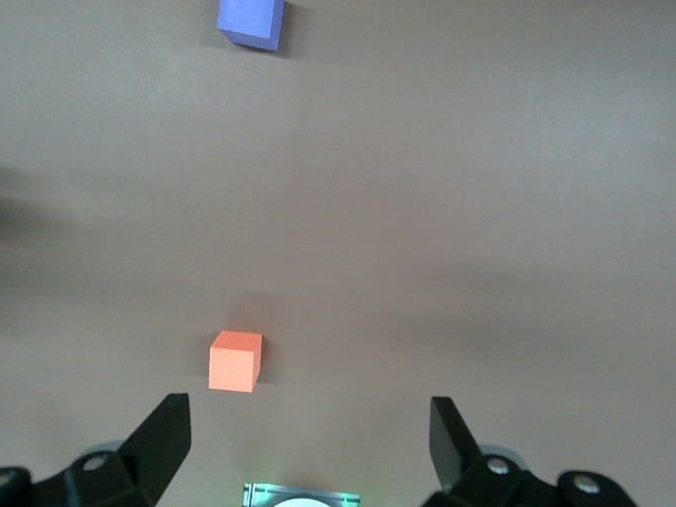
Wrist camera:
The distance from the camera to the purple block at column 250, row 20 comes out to 0.453 meters.
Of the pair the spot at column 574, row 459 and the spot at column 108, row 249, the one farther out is the spot at column 574, row 459.
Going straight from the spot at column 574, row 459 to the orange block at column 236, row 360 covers 0.579 meters.
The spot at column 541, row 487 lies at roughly 0.103 meters from the camera.
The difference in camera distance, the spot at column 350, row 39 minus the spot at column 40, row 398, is -0.120 meters.
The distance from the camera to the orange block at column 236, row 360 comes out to 0.560 meters.
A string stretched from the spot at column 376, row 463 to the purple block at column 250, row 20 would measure 0.664 meters.
